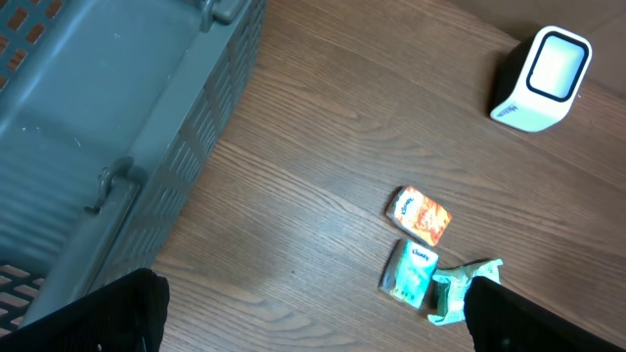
[request] If the camera pans steadily, which direction, right or left, keeps the snack bag located at 421,216 in view the longest?
[reply] right
[request] If this photo were flipped top-to-bottom, on which side would the grey basket located at 124,69 appear, left or right?
[reply] left
